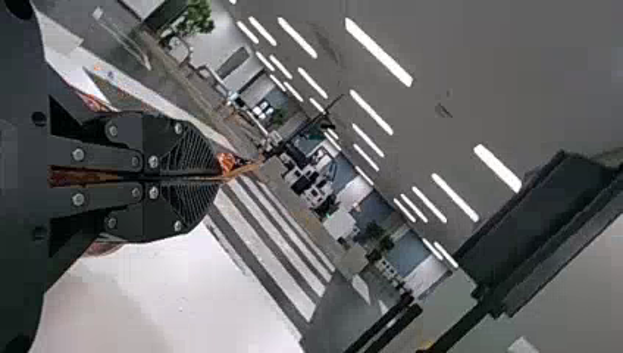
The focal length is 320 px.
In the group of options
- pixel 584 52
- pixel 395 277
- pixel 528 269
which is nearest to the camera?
pixel 528 269

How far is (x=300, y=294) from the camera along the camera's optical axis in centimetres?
328.6

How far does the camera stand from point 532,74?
242.0 cm

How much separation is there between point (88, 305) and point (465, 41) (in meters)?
3.192

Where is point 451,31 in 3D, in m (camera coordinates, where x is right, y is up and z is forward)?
(1.203, 1.277, 2.820)

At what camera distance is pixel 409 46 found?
360.1 cm

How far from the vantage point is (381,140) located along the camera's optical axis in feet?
25.798

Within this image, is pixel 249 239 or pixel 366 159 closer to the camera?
pixel 249 239

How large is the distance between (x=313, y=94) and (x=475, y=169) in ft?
23.820

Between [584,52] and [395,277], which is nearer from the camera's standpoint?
[584,52]

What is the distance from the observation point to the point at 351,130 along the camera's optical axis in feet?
31.749

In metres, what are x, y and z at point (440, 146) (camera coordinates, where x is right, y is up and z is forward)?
(1.931, 0.451, 4.983)

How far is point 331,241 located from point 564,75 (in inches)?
236.48

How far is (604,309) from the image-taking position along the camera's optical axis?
1.831 m

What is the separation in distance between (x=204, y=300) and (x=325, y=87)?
8.587 m

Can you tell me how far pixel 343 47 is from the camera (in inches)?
212.69

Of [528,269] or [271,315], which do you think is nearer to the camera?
[271,315]

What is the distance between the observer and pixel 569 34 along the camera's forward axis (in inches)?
77.24

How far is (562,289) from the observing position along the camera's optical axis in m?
1.889

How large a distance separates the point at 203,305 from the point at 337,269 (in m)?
6.092

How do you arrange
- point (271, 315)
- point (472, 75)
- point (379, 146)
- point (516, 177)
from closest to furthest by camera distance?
point (271, 315) < point (472, 75) < point (516, 177) < point (379, 146)

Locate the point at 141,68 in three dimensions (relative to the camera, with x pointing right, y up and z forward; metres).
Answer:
(-2.753, 1.683, 4.995)

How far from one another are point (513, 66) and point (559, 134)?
0.709 metres
